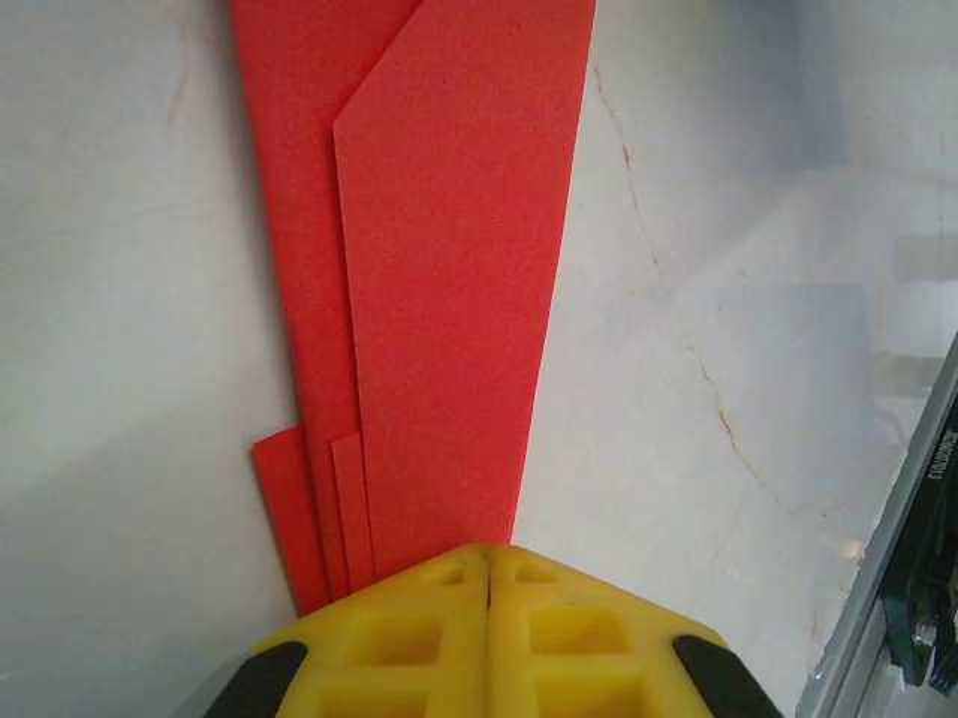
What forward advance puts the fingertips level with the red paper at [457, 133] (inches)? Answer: 0.9 inches
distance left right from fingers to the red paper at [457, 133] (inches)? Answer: left by 0.2 inches
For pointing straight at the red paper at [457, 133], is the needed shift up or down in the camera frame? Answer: up
